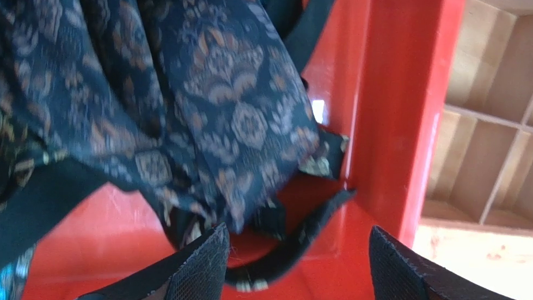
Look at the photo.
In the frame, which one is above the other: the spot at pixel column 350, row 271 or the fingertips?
In the frame, the fingertips are above the spot at pixel column 350, row 271.
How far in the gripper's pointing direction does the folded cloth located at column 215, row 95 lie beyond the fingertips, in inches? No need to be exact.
Roughly 2 inches ahead of the tips.
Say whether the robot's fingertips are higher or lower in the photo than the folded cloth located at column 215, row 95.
In the photo, the robot's fingertips appear lower than the folded cloth located at column 215, row 95.
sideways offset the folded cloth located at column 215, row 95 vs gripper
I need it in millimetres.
38 millimetres left, approximately.
